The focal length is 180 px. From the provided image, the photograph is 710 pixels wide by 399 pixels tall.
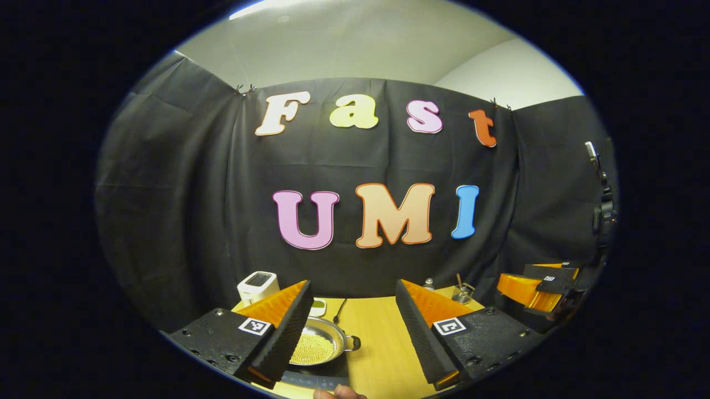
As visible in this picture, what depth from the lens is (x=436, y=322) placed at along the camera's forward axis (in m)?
0.063

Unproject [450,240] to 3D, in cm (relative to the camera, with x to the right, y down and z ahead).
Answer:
(44.4, 20.5, 73.0)

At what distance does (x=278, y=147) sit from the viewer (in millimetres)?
721

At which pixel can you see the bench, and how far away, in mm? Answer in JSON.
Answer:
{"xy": [383, 332], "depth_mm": 487}

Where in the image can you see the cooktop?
(316, 378)

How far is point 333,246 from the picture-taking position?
73.0cm

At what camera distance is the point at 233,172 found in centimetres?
72.2

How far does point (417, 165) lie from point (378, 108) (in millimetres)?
348

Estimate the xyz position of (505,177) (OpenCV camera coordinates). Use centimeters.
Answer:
(78.1, -14.9, 66.7)

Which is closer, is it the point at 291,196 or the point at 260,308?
the point at 260,308

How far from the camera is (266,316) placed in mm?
71

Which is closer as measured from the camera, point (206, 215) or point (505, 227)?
point (206, 215)

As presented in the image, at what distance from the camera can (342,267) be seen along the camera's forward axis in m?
0.737

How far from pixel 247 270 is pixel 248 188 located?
486 mm

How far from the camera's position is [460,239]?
0.728 m

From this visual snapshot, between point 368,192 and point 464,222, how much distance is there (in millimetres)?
485

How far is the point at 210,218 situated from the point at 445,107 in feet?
4.275

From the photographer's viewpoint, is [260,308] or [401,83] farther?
[401,83]

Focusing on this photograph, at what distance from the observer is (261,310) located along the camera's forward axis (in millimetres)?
77
